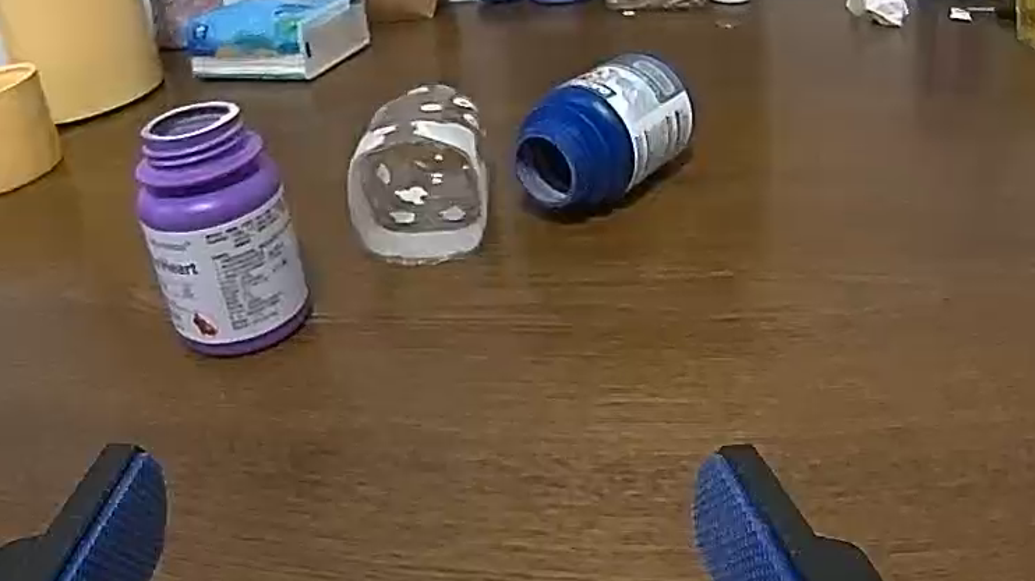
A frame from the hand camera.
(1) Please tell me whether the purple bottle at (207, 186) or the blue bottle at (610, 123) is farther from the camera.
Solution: the blue bottle
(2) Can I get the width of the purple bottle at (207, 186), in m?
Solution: 0.060 metres
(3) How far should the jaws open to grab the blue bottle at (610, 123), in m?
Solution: 0.061 metres
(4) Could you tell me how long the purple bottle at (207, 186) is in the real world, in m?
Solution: 0.107 metres
